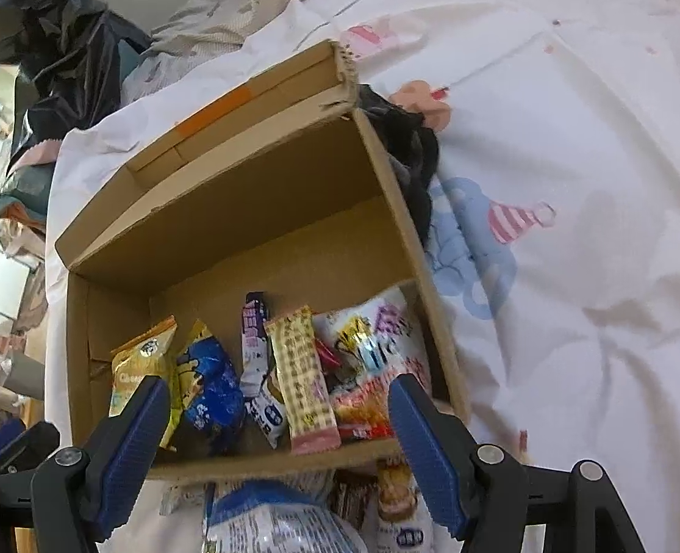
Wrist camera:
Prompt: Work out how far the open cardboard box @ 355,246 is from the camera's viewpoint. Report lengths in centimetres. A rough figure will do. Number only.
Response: 29

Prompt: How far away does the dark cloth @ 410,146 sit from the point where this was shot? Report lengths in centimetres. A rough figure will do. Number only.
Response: 31

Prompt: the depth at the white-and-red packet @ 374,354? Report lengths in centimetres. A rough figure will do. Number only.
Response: 20

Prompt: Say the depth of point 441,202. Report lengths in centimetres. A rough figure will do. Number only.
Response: 30

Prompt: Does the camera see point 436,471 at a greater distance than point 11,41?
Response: Nope.

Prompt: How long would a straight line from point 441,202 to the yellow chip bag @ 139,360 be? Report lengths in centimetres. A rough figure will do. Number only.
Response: 27

